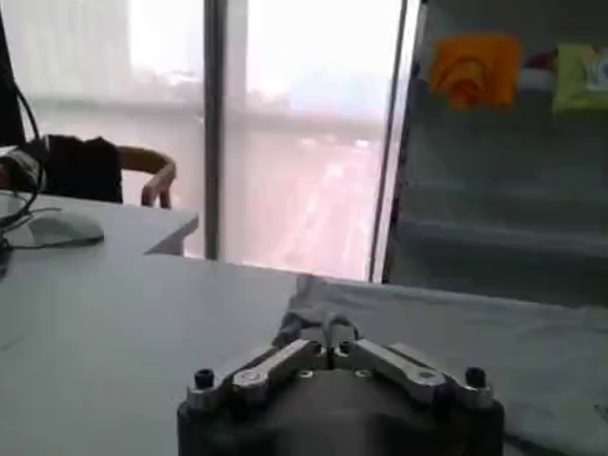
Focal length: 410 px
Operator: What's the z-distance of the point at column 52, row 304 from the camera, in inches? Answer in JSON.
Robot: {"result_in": 16.1}
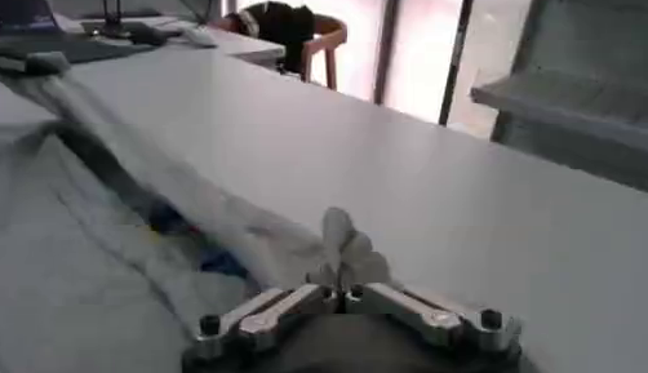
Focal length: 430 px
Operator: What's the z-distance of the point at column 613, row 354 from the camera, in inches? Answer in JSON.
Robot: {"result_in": 10.6}
